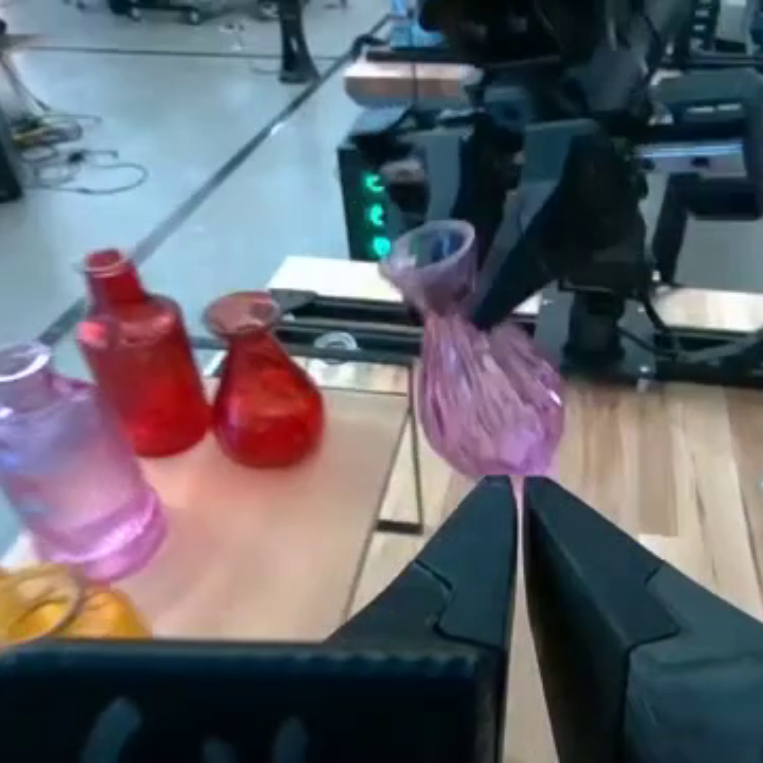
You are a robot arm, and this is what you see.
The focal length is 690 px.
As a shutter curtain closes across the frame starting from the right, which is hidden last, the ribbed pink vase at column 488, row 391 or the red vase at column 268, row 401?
the red vase
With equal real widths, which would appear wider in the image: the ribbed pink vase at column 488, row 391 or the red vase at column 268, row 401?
the ribbed pink vase
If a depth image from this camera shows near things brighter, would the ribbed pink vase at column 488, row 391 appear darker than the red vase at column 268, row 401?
no
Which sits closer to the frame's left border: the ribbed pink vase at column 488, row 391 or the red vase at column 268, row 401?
the red vase
